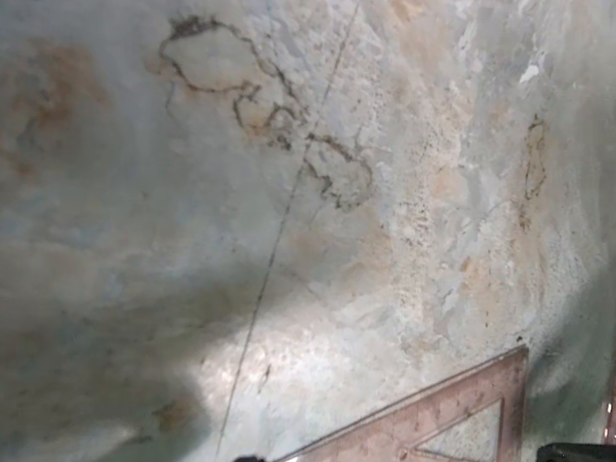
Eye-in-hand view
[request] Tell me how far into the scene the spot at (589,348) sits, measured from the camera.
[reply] 21.5 centimeters.
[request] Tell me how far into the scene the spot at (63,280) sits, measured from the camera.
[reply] 9.4 centimeters.
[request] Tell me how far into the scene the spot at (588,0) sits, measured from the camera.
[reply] 16.3 centimeters.
